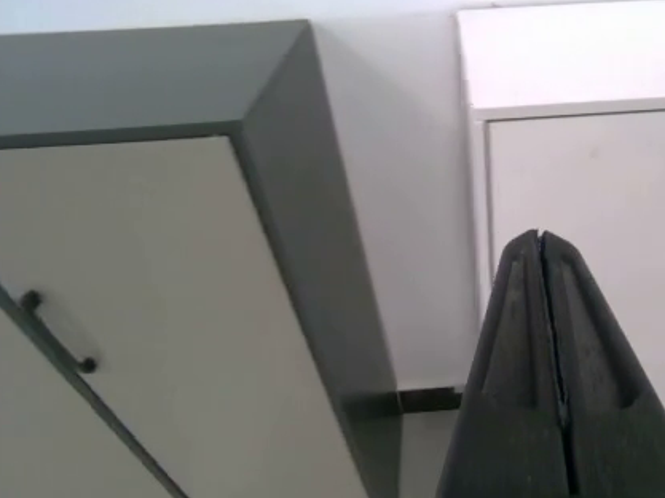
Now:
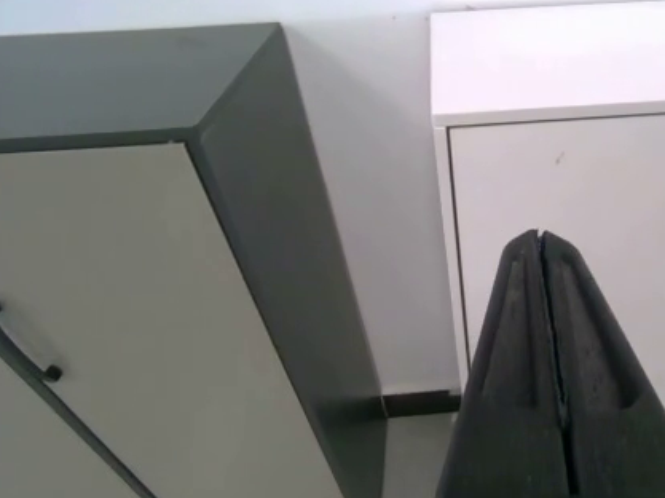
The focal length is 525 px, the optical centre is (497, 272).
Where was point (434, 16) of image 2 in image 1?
[461, 14]
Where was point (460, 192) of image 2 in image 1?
[494, 186]
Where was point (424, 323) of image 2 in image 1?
[442, 319]
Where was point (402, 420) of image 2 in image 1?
[417, 416]
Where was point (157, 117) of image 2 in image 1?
[200, 111]
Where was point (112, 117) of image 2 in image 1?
[157, 112]
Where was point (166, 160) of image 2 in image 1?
[207, 154]
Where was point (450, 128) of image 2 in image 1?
[489, 122]
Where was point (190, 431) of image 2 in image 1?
[218, 424]
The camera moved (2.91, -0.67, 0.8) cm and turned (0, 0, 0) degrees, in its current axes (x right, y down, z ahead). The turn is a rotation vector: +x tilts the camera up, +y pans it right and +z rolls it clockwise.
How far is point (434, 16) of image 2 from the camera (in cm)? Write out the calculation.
Match in image 1: (461, 14)
Lens distortion: small
Corrected for the turn = (461, 14) rotated by (0, 0, 0) degrees = (461, 14)
Shift in x = 461 - 434 = 27 px
Pixels from centre = 461 - 497 = -36 px
Depth = (focal length * move right - pixels from centre * move ahead) / shift = (525 * 2.91 - (-36) * 0.8) / 27 = (1527.75 - (-28.8)) / 27 = 1556.55 / 27 = 57.6 cm
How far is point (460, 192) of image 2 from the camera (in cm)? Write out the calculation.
Match in image 1: (494, 186)
Lens distortion: small
Corrected for the turn = (494, 186) rotated by (0, 0, 0) degrees = (494, 186)
Shift in x = 494 - 460 = 34 px
Pixels from centre = 494 - 497 = -3 px
Depth = (focal length * move right - pixels from centre * move ahead) / shift = (525 * 2.91 - (-3) * 0.8) / 34 = (1527.75 - (-2.4)) / 34 = 1530.15 / 34 = 45.0 cm
